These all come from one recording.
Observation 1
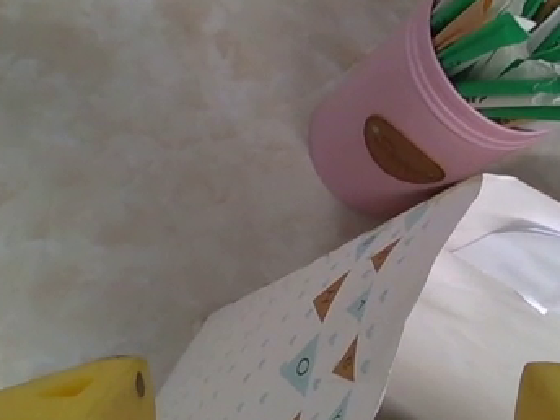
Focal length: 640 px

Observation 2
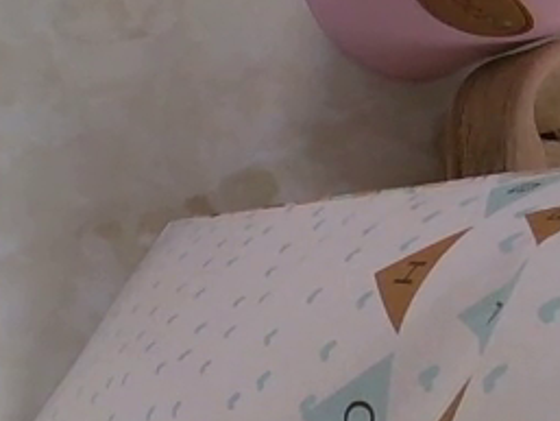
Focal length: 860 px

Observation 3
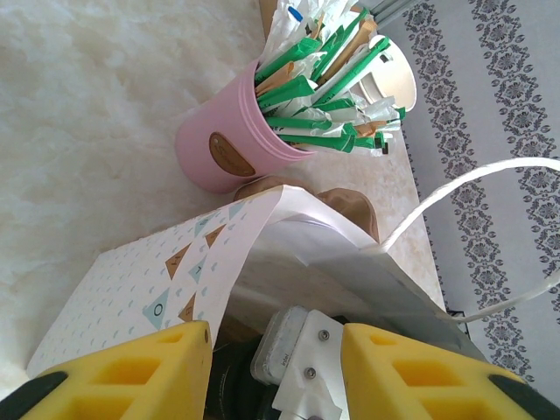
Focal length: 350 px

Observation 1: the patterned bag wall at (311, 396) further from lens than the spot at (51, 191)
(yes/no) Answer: no
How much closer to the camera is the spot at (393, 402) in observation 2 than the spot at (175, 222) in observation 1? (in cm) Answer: 29.3 centimeters
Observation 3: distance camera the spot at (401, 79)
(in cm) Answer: 39.7 centimeters
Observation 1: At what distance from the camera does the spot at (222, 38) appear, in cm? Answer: 45.7 centimeters
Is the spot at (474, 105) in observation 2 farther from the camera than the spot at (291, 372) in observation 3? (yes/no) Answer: yes
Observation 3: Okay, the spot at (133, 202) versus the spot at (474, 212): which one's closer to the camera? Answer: the spot at (133, 202)
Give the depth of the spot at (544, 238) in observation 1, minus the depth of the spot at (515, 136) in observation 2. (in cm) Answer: -13.0 centimeters
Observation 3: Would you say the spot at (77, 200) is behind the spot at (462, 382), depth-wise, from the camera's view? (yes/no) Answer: yes
